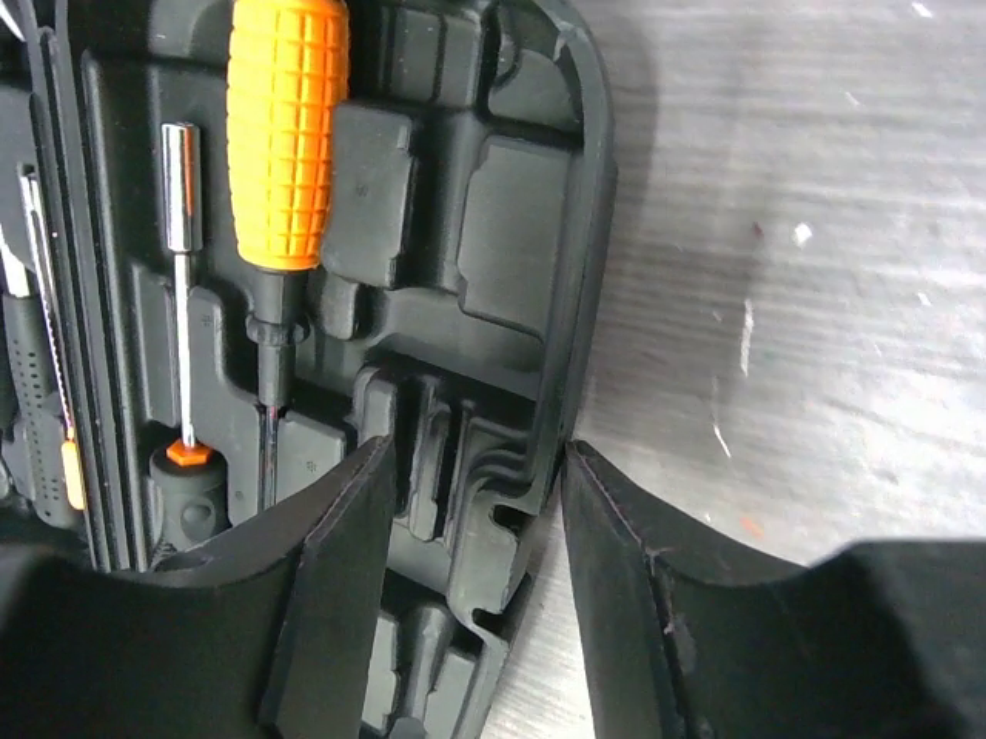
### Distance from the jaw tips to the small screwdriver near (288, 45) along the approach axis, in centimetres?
5.1 centimetres.

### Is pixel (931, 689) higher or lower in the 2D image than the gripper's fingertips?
Lower.

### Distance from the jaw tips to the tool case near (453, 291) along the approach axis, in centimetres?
2.9 centimetres.

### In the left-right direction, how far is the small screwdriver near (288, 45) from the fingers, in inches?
Left 1.5 inches.

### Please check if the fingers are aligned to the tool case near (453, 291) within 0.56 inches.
No.

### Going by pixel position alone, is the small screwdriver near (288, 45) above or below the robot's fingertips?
Above.

